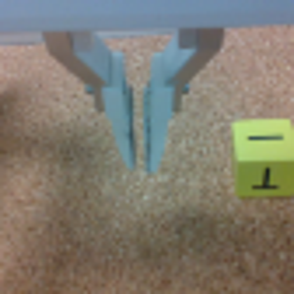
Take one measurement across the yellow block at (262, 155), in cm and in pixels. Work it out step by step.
True size ~ 4.3 cm
Endpoints: (262, 120), (262, 194)
Size in the image = 194 - 120 = 74 px
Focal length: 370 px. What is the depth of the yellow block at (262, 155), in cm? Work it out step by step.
Depth = focal length * true size / size in the image = 370 * 4.3 / 74 = 21.5 cm
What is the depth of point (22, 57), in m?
0.36
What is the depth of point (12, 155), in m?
0.27
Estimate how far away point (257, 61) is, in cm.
31.7
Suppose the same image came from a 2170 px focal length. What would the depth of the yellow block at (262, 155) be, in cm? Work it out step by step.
Depth = focal length * true size / size in the image = 2170 * 4.3 / 74 = 126.1 cm
